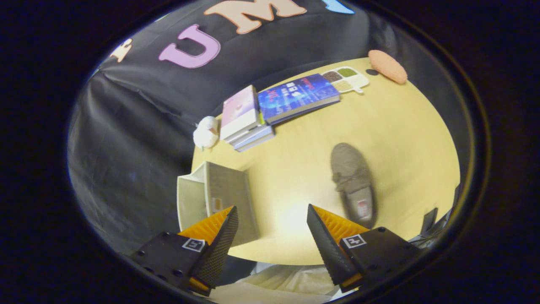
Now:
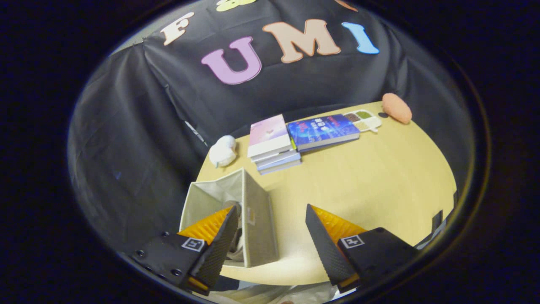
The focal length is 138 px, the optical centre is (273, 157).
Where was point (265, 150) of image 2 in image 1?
[234, 130]
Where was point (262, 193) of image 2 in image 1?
[235, 176]
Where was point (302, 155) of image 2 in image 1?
[274, 127]
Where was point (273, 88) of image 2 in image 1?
[240, 59]
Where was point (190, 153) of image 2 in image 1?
[183, 139]
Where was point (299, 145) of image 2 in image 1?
[267, 119]
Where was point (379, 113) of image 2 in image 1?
[367, 70]
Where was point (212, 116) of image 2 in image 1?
[191, 100]
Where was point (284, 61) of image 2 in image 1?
[241, 32]
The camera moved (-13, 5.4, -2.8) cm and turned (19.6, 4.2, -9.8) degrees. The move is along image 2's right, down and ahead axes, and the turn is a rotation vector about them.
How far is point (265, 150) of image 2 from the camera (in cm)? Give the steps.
Match in image 1: (234, 130)
Lens distortion: small
Without the rotation = (234, 130) rotated by (-19.6, -4.2, 9.8) degrees = (225, 170)
Shift in x = 225 - 265 = -40 px
Pixels from centre = 225 - 273 = -48 px
Depth = (focal length * move right - pixels from centre * move ahead) / shift = (138 * (-13) - (-48) * (-2.8)) / (-40) = (-1794 - 134.4) / (-40) = -1928.4 / (-40) = 48.2 cm
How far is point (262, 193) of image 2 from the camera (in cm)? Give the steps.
Match in image 1: (235, 176)
Lens distortion: too large to triangulate
Estimated depth ~ 39.6 cm
